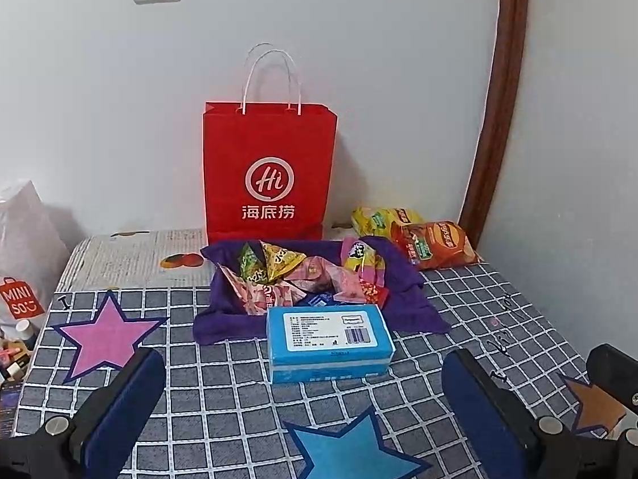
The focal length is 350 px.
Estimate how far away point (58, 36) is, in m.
0.443
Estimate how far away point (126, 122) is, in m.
0.582
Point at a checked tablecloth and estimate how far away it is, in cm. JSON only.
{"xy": [219, 405], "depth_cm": 38.8}
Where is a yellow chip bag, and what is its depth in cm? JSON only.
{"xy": [384, 219], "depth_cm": 74.3}
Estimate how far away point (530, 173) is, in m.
0.715
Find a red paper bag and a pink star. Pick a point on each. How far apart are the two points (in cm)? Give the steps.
Red paper bag: at (270, 171), depth ≈ 59.1 cm
Pink star: at (105, 336), depth ≈ 45.0 cm
Difference across the image ≈ 35.5 cm
Depth difference = 59.1 - 45.0 = 14.1 cm
Straight-line distance = √(difference across the image² + depth difference²) = √(35.5² + 14.1²) = 38.2 cm
